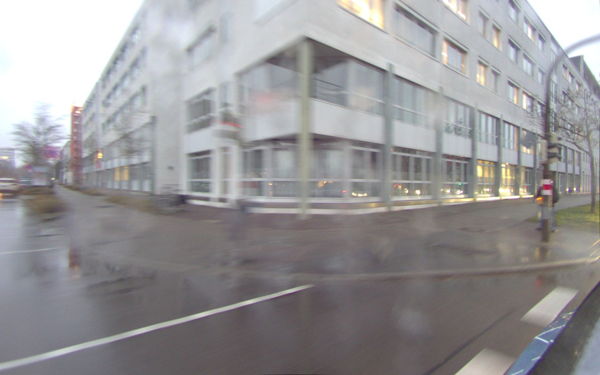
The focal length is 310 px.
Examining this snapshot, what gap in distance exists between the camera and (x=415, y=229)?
9.87 meters

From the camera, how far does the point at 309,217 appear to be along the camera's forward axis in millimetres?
12036

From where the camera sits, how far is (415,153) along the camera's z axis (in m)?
17.6

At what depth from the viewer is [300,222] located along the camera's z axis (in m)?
11.1

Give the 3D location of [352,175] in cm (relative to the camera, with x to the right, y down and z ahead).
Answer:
(258, -37, 1416)

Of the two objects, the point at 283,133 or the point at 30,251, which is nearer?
the point at 30,251

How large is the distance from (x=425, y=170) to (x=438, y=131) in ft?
8.52

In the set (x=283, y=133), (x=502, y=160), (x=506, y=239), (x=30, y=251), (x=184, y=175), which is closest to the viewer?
(x=30, y=251)

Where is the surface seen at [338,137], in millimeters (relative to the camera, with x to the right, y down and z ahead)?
(1899, -1991, 13734)

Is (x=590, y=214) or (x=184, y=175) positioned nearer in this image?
(x=590, y=214)

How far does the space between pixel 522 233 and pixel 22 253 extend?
13.3m

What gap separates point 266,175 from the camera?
1425cm

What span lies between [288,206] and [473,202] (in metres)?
13.8

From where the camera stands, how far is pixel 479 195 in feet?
76.5

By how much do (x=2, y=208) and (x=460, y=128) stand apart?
42.1 m

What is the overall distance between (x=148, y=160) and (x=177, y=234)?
76.0 feet

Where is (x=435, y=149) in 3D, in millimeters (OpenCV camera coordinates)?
(8320, -1978, 18517)

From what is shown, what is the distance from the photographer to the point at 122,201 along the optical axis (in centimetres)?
1822

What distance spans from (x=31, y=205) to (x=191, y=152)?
945cm

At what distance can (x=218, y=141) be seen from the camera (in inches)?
688

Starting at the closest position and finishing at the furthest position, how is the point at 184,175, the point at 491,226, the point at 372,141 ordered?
1. the point at 491,226
2. the point at 372,141
3. the point at 184,175

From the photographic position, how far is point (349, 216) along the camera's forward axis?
13.0m

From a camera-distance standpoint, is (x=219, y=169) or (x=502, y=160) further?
(x=502, y=160)
